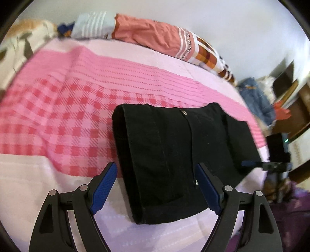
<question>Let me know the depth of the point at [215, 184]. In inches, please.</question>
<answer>The camera is 2.9 inches from the point at [215, 184].</answer>
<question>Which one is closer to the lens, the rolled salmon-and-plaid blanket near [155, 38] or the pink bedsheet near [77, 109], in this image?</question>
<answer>The pink bedsheet is nearer.</answer>
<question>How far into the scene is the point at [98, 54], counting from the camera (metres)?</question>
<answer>Estimated at 0.242 metres.</answer>
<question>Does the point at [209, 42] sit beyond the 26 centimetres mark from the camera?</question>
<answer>yes</answer>
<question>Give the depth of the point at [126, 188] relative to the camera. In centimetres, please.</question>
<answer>I'd estimate 13.4 centimetres.</answer>
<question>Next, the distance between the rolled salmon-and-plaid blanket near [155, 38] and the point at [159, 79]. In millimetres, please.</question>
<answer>222 millimetres</answer>
